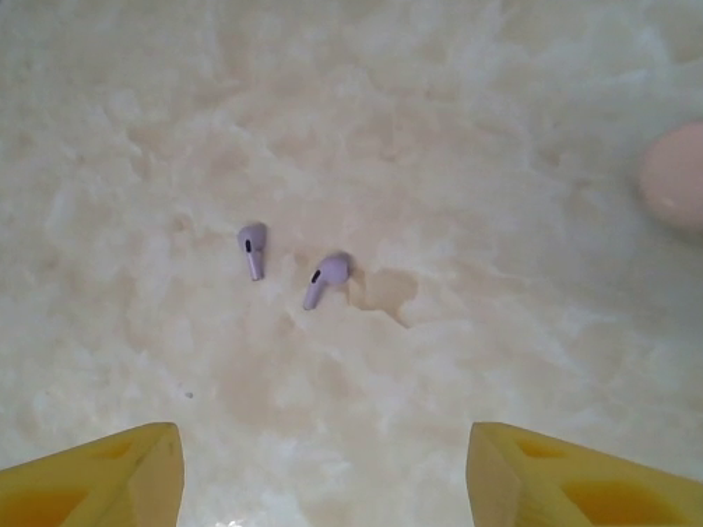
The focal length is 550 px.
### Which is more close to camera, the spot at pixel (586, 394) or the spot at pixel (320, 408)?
the spot at pixel (586, 394)

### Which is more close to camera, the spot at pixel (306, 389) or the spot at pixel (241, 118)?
the spot at pixel (306, 389)

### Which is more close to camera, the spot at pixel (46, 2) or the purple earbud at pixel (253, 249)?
the purple earbud at pixel (253, 249)

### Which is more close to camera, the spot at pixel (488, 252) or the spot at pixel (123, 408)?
the spot at pixel (488, 252)

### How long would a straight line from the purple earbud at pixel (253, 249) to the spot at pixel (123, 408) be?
12.8 cm

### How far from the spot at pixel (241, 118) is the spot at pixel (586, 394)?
26.2 cm

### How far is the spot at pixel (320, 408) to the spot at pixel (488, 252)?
11.7 cm

